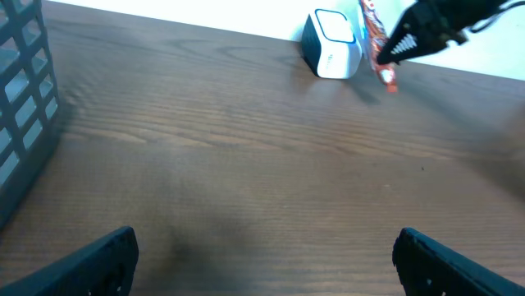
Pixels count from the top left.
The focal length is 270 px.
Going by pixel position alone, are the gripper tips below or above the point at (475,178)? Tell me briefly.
The gripper tips appear below the point at (475,178) in the picture.
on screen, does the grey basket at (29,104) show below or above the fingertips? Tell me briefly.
The grey basket at (29,104) appears above the fingertips in the picture.
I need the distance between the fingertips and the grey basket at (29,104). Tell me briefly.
approx 21.8cm
